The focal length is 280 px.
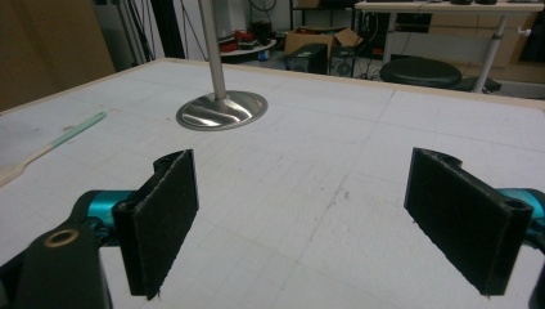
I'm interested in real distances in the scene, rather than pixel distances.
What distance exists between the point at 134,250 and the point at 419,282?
199 millimetres

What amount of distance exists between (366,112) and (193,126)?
25.7cm

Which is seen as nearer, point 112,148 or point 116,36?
point 112,148

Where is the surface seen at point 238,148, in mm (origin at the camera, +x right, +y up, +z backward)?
(-43, 7, -355)

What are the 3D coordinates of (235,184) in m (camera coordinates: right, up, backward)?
(-0.038, -0.032, -0.296)

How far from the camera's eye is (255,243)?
0.23m

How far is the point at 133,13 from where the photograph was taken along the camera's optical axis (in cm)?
133.0

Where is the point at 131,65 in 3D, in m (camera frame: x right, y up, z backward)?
(-1.169, 0.740, -2.312)

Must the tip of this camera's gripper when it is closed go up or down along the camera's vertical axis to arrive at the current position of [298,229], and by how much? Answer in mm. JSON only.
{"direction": "down", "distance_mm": 58}

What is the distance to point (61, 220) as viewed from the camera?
0.27m

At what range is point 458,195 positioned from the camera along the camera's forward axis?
0.08m

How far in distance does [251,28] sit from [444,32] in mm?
2320

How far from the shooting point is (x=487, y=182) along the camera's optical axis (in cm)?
27.4

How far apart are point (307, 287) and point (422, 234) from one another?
0.11 meters

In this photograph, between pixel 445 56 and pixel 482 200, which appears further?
pixel 445 56

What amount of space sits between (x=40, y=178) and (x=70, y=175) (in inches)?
1.36

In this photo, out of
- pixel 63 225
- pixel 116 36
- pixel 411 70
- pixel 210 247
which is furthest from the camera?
pixel 116 36

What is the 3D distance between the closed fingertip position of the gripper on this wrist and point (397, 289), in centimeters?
14.1

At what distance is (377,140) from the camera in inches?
13.78

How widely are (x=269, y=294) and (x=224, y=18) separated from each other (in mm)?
3682

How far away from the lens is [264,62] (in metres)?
3.21

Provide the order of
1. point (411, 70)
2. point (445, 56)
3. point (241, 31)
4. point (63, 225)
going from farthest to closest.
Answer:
point (241, 31) → point (445, 56) → point (411, 70) → point (63, 225)

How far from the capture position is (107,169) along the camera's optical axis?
33.6 cm

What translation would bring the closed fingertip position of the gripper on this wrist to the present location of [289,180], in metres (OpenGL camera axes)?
(0.010, -0.022, -0.183)

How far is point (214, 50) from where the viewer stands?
0.40 metres

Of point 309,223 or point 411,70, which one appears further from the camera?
point 411,70

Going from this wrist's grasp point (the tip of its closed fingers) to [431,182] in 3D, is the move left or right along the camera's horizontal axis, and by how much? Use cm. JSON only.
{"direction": "right", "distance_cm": 4.1}
